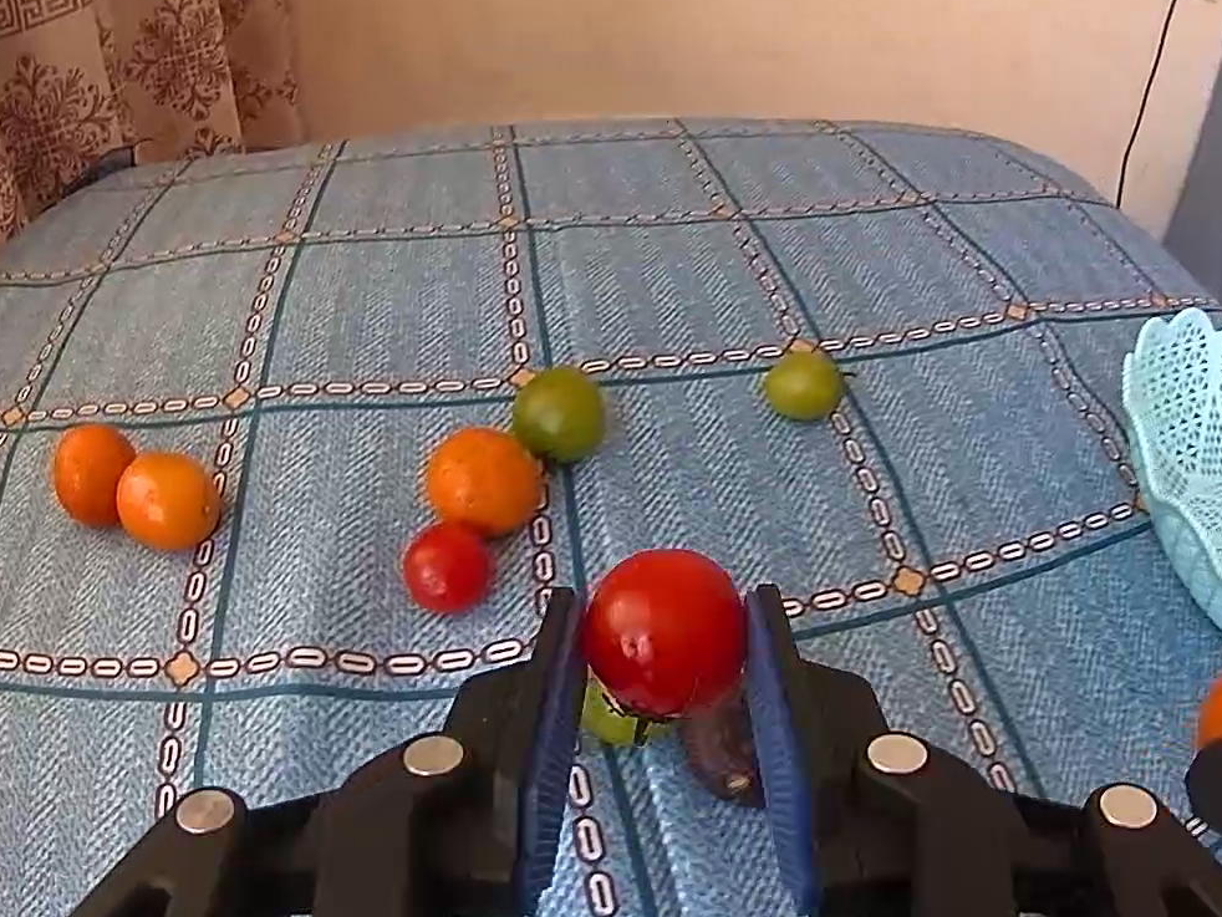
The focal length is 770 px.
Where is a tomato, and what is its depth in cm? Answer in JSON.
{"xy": [665, 628], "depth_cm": 11.3}
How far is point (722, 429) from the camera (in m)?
0.31
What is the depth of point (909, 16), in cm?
108.8
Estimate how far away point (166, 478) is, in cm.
23.0
